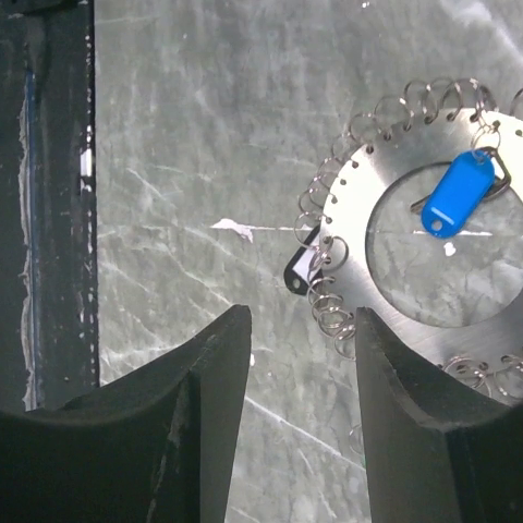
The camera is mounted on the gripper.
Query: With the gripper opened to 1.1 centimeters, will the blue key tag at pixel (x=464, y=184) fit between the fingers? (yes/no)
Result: no
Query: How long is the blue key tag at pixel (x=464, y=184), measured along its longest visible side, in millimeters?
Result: Around 49 millimeters, longest side.
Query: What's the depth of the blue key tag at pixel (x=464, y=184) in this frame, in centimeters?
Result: Depth: 23.7 centimeters.
